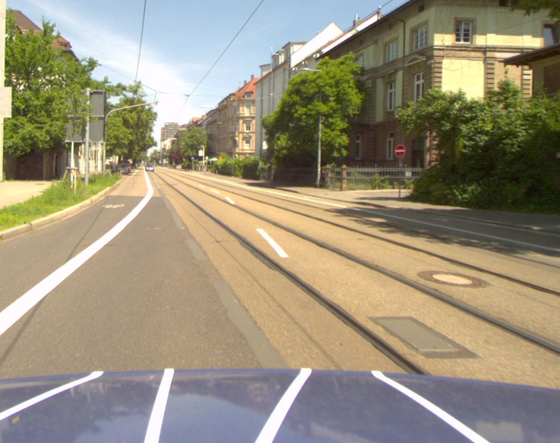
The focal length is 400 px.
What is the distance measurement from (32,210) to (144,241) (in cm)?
598

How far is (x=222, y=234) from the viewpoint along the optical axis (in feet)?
30.8

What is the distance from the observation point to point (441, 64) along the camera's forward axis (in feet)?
95.4

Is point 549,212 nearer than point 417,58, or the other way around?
point 549,212

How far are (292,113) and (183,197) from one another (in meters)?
16.4

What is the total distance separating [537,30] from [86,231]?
33.0 meters

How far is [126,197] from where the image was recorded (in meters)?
18.6

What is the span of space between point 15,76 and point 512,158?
32.1 metres

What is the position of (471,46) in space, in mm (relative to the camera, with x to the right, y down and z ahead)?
(11953, -11585, 29624)

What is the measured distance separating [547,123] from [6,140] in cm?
2660

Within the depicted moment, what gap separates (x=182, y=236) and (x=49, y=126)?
2097 cm

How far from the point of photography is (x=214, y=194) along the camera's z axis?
69.6 ft

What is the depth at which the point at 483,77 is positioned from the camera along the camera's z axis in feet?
99.4

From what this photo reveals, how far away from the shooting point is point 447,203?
19.9 metres

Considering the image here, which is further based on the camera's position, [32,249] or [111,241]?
[111,241]

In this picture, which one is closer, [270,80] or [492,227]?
[492,227]

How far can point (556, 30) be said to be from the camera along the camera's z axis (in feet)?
104

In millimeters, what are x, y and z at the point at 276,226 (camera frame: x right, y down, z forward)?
(-234, 114, 11003)

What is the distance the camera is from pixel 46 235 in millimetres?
8912

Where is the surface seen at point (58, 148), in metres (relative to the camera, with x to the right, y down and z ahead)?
(-16.14, -5.11, 26.26)

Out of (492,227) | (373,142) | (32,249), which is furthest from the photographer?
(373,142)

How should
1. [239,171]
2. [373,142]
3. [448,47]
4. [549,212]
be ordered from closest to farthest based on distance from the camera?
[549,212] < [448,47] < [373,142] < [239,171]

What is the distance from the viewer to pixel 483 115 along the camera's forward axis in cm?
1909
